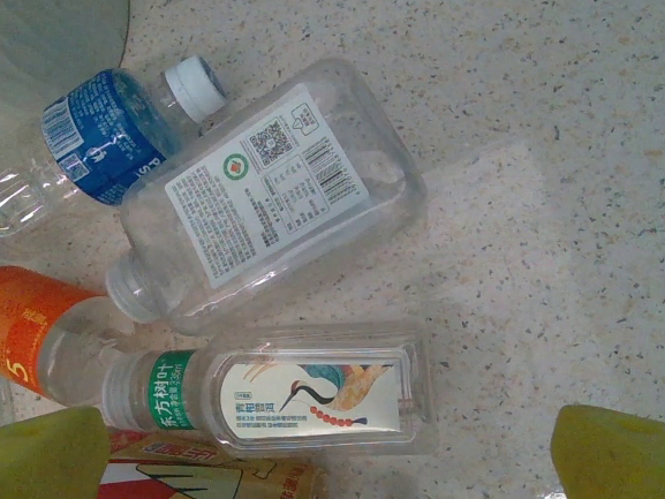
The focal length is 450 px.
So how far away from us is the point at 367,289 in this picture? I need it in centimetres. Just the number. Answer: 24.5
Need depth of the point at 571,278 from the camera. I need it in centimetres. Just the number. Answer: 22.5
Report the point-to-point distance between the table located at 527,176 and the point at 571,278. I need it in centimetres. Just the number. Answer: 5.6
More than 10 cm between the camera and the table located at 527,176? Answer: yes
The point at 285,144 or the point at 531,55: which one is farther away from the camera? Answer: point at 531,55
From the camera's point of view, is the point at 212,471 more than 8 cm away? Answer: yes
Work out how far the point at 662,197 is from the camera's viewpoint. I need it in centimetres. Just the number. Answer: 22.1
